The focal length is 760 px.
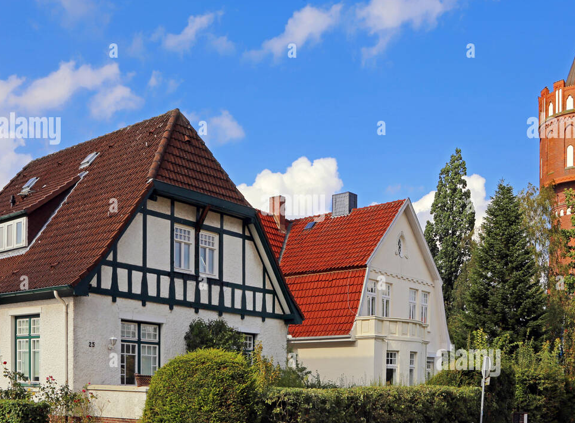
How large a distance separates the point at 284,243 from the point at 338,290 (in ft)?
17.9

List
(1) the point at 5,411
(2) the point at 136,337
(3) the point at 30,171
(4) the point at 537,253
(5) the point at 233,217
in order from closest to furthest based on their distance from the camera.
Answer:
(1) the point at 5,411 → (2) the point at 136,337 → (5) the point at 233,217 → (3) the point at 30,171 → (4) the point at 537,253

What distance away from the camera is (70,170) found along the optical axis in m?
24.6

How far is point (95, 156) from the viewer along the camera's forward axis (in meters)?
24.3

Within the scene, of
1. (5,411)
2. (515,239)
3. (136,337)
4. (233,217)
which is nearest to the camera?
(5,411)

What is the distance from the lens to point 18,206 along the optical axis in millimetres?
22885

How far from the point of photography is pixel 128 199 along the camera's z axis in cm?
1986

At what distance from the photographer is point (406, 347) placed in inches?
1169

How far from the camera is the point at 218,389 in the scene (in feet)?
41.8

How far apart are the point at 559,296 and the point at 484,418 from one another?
86.2ft

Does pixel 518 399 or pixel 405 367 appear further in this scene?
pixel 405 367

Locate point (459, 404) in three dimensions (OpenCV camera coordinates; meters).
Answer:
(3.97, 4.45, 17.32)

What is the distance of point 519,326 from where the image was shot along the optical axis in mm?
33603

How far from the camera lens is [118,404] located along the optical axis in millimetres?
16736

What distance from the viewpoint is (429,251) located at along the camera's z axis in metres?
33.4

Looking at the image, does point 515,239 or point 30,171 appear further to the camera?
point 515,239

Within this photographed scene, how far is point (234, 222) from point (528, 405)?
32.9 feet

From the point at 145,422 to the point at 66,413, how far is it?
441 centimetres

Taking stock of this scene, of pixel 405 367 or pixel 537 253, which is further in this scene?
pixel 537 253

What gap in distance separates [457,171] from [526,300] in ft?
47.9

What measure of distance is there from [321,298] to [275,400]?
17304mm

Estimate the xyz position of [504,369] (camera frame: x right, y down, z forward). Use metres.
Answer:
(5.77, 4.19, 20.00)

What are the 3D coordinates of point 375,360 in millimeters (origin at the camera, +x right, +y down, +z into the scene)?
(3236, 5484, 27781)
